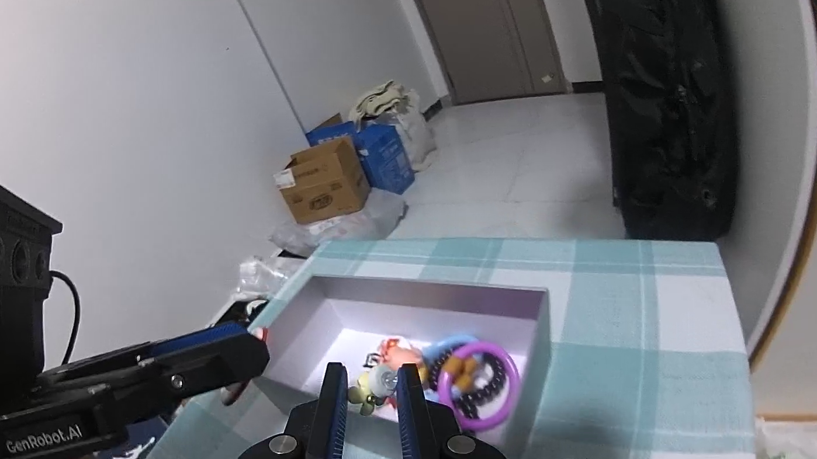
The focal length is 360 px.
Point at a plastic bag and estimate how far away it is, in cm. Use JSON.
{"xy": [385, 208], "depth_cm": 123.9}
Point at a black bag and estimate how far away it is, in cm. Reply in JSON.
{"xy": [651, 87], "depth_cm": 25.2}
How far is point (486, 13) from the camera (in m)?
1.744
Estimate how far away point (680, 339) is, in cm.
17.1
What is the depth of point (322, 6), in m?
1.352
